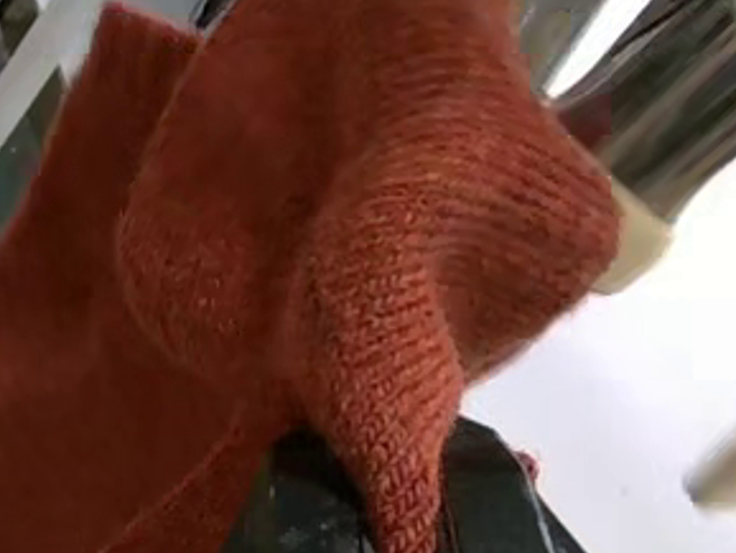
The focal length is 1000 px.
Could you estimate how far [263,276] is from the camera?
0.329 feet

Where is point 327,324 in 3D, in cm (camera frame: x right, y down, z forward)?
(-0.3, 0.4, 7.9)

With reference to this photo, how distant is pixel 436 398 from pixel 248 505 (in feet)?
0.054

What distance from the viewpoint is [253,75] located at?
0.358 feet

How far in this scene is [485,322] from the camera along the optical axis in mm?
89

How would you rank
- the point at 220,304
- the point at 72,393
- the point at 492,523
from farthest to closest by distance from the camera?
the point at 72,393 > the point at 220,304 > the point at 492,523

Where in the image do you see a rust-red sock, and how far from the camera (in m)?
[311,261], 0.085 m

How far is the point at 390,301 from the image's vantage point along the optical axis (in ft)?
0.261

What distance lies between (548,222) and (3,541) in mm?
108

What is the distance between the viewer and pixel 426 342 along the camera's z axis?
0.258 feet

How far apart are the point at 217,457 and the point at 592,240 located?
0.040 m

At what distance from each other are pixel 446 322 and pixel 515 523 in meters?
0.022

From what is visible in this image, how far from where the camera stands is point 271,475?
0.237 feet

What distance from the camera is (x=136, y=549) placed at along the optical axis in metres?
0.098

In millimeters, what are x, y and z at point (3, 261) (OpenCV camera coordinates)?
(-55, -2, 147)

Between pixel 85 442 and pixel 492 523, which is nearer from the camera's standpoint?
pixel 492 523

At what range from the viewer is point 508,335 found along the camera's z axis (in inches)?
3.60
